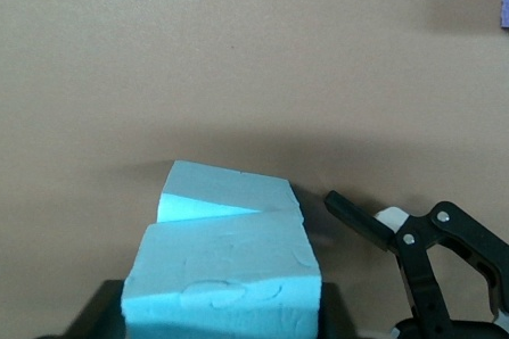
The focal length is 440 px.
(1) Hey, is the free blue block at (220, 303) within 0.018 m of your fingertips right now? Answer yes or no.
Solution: No.
